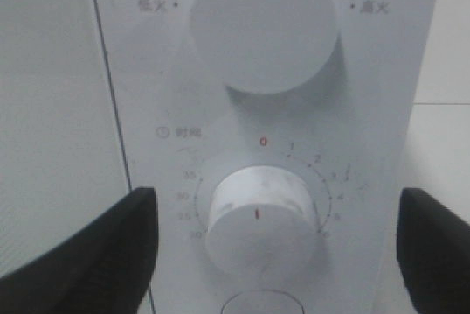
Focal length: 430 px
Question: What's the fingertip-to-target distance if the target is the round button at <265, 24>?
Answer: 2.1 in

